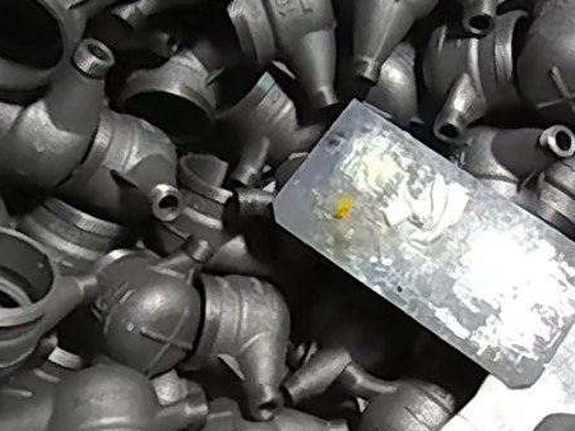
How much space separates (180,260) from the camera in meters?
0.603

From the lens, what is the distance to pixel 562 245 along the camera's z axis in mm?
557

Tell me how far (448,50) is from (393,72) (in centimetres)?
5.3

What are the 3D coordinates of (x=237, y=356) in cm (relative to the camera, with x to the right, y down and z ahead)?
(-3.8, 11.2, 60.8)

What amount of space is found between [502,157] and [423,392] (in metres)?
0.198

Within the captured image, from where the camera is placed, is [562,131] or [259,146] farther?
[259,146]

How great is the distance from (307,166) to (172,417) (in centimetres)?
21.3

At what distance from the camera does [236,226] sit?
0.633 metres

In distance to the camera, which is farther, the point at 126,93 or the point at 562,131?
the point at 126,93

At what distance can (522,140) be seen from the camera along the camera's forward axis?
582 millimetres

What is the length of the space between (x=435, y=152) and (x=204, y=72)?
0.200 meters

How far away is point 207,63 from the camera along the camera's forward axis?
62.5 centimetres

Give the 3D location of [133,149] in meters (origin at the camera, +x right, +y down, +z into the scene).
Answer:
(-0.119, -0.052, 0.603)

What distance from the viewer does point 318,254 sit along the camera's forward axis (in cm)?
57.4

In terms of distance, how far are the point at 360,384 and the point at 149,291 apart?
7.21 inches

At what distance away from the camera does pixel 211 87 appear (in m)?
0.634

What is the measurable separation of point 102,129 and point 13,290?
0.138 meters

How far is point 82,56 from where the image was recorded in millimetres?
535

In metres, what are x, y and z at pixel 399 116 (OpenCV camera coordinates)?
(0.094, -0.083, 0.619)

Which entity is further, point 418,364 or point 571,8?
point 418,364

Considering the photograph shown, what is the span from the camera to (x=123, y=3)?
541 mm
